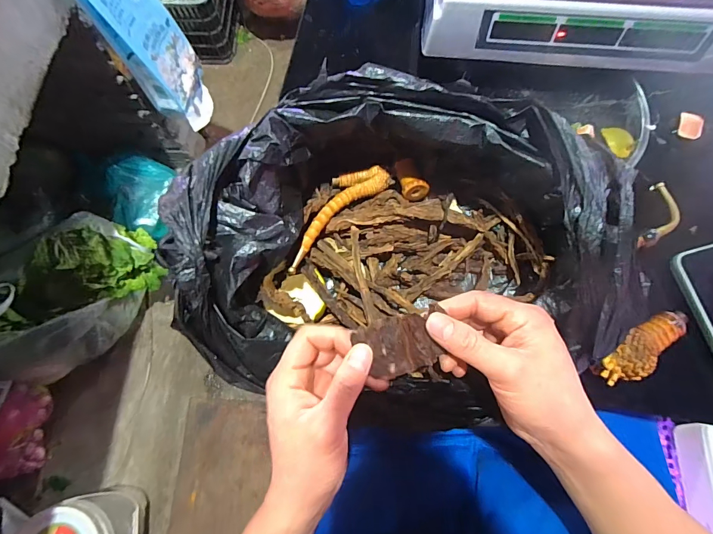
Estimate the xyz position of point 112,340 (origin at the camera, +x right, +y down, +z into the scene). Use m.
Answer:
(-0.697, 0.209, 1.051)

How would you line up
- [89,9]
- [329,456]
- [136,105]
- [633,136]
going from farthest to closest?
[136,105]
[89,9]
[633,136]
[329,456]

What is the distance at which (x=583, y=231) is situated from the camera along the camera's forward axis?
0.25 m

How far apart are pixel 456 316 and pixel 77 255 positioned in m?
1.01

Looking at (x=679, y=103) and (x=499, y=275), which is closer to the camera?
(x=499, y=275)

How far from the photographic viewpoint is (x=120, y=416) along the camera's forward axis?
3.588ft

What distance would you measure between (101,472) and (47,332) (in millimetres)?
465

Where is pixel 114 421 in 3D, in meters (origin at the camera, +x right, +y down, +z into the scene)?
(-0.735, 0.468, 1.115)

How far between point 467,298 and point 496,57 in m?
0.29

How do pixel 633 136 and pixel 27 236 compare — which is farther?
pixel 27 236

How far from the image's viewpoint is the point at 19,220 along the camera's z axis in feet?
3.38

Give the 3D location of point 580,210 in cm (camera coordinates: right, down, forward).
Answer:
(15.3, -3.8, 25.1)

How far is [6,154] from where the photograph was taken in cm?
61.7

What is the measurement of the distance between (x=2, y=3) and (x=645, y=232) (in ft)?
3.14

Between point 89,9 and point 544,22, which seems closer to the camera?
point 544,22

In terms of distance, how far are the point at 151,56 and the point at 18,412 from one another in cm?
95.5

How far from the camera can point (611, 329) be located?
0.27 metres

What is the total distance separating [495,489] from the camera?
14.87 inches

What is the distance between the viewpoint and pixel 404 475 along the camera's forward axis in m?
0.40

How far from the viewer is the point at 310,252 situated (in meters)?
0.35

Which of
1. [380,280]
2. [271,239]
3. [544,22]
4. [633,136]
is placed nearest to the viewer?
[271,239]

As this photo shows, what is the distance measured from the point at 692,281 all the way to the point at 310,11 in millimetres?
530

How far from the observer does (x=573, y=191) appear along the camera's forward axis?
259 millimetres
